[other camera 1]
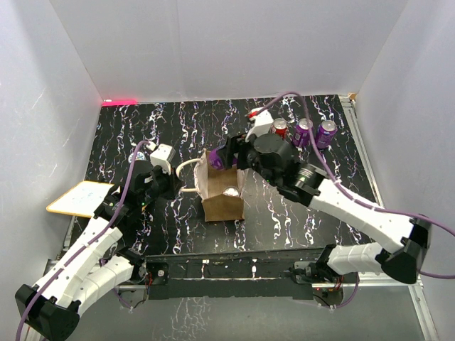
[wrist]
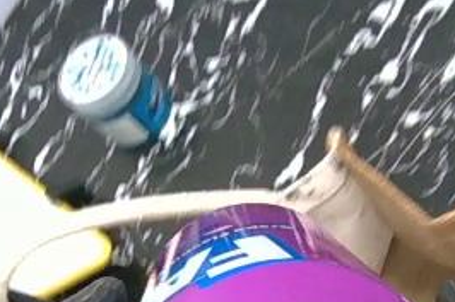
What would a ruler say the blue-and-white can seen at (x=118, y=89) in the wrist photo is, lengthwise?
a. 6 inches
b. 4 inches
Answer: b.
